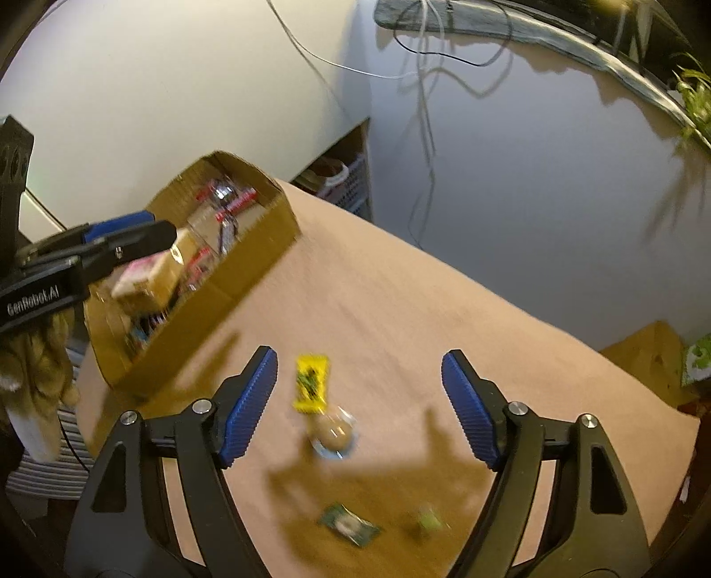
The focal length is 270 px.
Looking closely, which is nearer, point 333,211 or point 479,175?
point 333,211

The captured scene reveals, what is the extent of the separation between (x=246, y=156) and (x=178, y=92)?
0.171m

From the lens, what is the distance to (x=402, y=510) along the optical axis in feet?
0.494

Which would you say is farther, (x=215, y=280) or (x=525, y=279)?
(x=525, y=279)

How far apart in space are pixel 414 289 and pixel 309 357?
0.106m

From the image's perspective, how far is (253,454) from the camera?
7.10 inches

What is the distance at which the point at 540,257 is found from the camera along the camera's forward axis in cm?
57.0

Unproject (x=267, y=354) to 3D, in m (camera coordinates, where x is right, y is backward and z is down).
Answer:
(-0.036, -0.104, 0.029)

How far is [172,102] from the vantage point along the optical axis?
0.231m

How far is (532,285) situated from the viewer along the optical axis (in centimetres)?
66.1

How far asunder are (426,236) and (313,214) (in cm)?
61.1

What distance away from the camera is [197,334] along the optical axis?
21.7 centimetres

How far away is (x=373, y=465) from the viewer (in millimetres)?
171

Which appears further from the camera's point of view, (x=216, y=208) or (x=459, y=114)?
(x=459, y=114)

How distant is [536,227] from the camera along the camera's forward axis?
1.708 ft

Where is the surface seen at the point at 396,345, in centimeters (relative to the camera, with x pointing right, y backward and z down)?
(3.2, -21.2, 5.1)

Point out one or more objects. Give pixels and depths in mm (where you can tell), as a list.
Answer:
- cardboard box [231,289]: 225 mm
- small green sweet [429,520]
- brown cloth [444,334]: 212 mm
- clear-wrapped round snack [333,434]
- yellow packet [310,382]: 200 mm
- green packet [350,529]

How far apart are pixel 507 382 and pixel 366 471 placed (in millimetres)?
130
